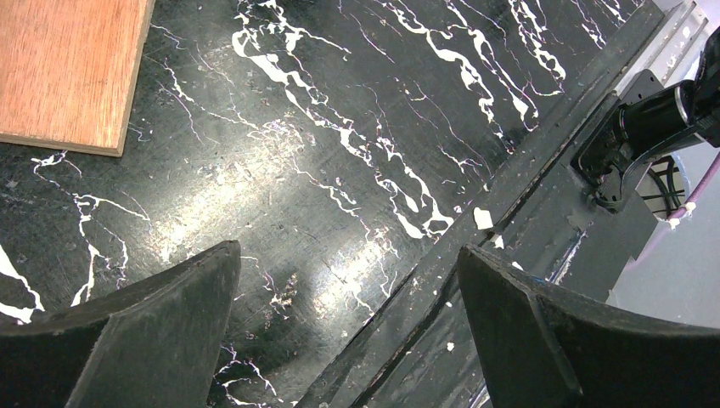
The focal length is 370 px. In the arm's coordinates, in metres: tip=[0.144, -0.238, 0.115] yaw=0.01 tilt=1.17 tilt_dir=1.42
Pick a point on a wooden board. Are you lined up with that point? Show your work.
Wooden board: pixel (70, 40)
Where the gripper would land if lowered straight down: (294, 273)
Offset right in the picture ≈ -0.143 m
Offset up in the picture ≈ 0.127 m
Picture right, in the arm's axes = (cos(yaw), sin(yaw)) = (cos(0.01), sin(0.01)) = (1.000, 0.010)
Picture up, in the arm's axes = (-sin(yaw), cos(yaw)) = (-0.010, 1.000)
Move = offset right · picture right + offset up · picture up = -0.143 · (1.000, 0.010) + 0.127 · (-0.010, 1.000) = (-0.144, 0.126) m
Target = tip + move = (0.144, -0.238) + (-0.144, 0.126) = (0.000, -0.112) m
Length of the move = √((-0.144)² + 0.126²) = 0.191 m
Lined up (within 0.02 m)? 0.191 ≥ 0.02, so no
